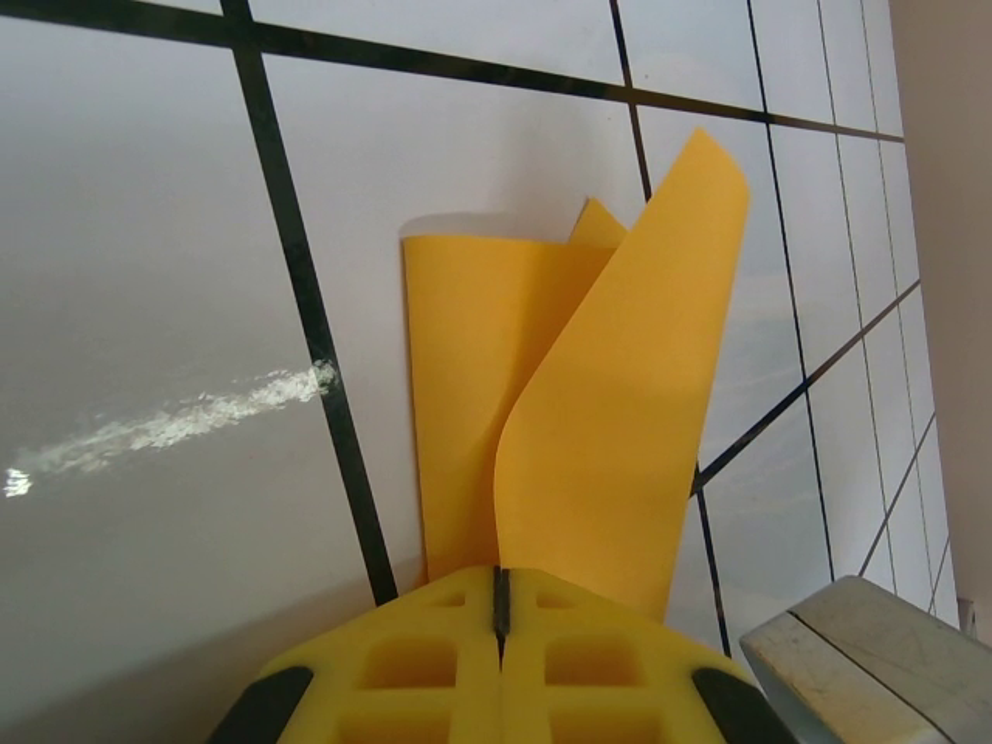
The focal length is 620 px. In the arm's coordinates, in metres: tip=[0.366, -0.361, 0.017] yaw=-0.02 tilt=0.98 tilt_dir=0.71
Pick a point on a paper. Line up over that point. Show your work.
Paper: at (563, 360)
Where the gripper would land: (463, 590)
Gap right in the picture ≈ 0.009 m
Gap up in the picture ≈ 0.038 m
Picture right, in the arm's axes = (cos(yaw), sin(yaw)) = (cos(-0.02), sin(-0.02)) = (1.000, -0.020)
Picture up, in the arm's axes = (-sin(yaw), cos(yaw)) = (0.020, 1.000)
Move = gap right × picture right + gap up × picture up = 0.009 × (1.000, -0.020) + 0.038 × (0.020, 1.000) = (0.010, 0.038) m
New position = tip + move = (0.366, -0.361) + (0.010, 0.038) = (0.376, -0.323) m
Length of the move = √(0.010² + 0.038²) = 0.039 m
Lined up before the move (within 0.02 m)? 0.039 ≥ 0.02, so no
